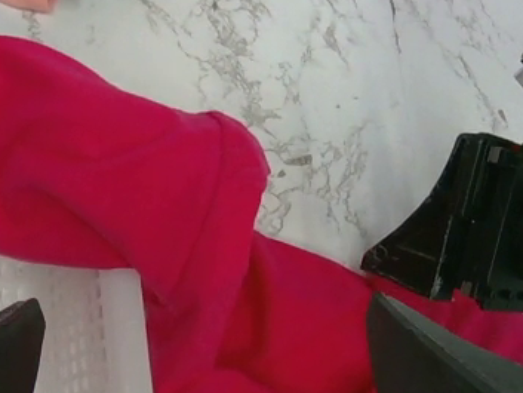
1. Which side of the red cloth near (46, 165) do I nudge, left or right, so it ends up closer to the middle of the image?
Left.
2. Which side should I shove the red cloth near (46, 165) from, left or right, so it slides out of the frame across the closer side edge?
Right.
